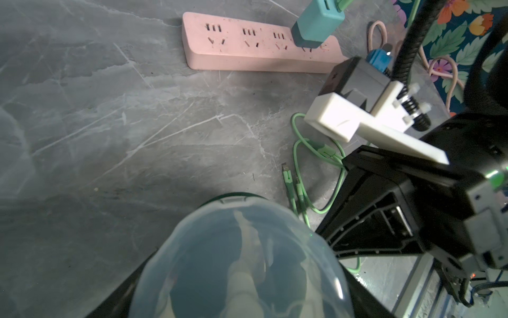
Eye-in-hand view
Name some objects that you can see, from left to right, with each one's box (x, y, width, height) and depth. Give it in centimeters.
1. pink power strip: [182, 12, 165, 61]; 18.2 cm
2. green charging cable: [282, 162, 16, 55]; 21.6 cm
3. green charging cable: [283, 113, 78, 161]; 25.3 cm
4. teal charger: [291, 0, 61, 48]; 19.7 cm

